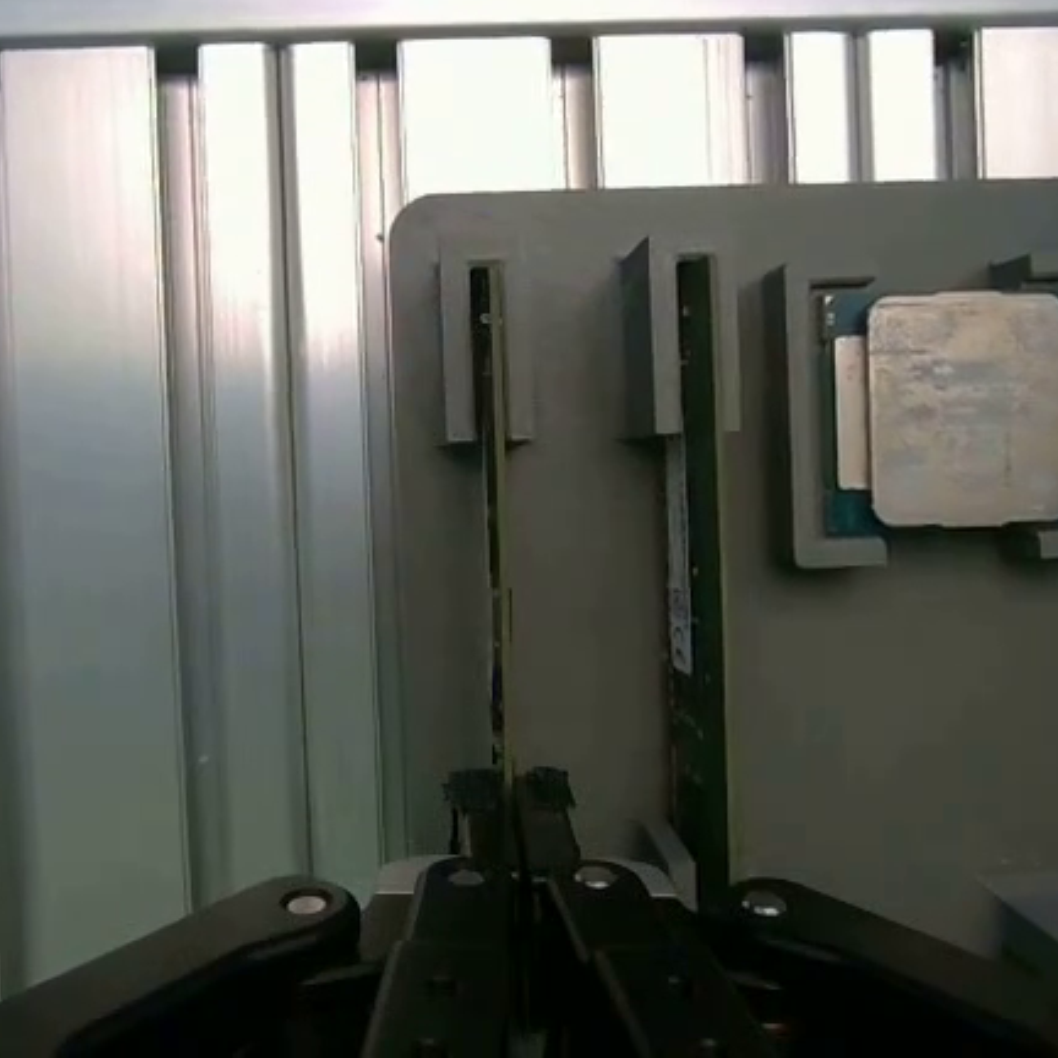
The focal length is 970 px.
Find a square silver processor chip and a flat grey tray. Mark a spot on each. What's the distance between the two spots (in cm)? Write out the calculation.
Square silver processor chip: pixel (971, 412), depth ≈ 17.5 cm
Flat grey tray: pixel (895, 713), depth ≈ 18.9 cm
Difference across the image ≈ 5.9 cm
Depth difference = 18.9 − 17.5 = 1.4 cm
Total distance = √(difference across the image² + depth difference²) = √(5.9² + 1.4²) = 6.1 cm
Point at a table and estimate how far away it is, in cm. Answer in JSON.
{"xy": [35, 498], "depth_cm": 19.4}
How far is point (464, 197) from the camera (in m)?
0.19
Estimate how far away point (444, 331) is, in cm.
17.6
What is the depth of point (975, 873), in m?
0.19
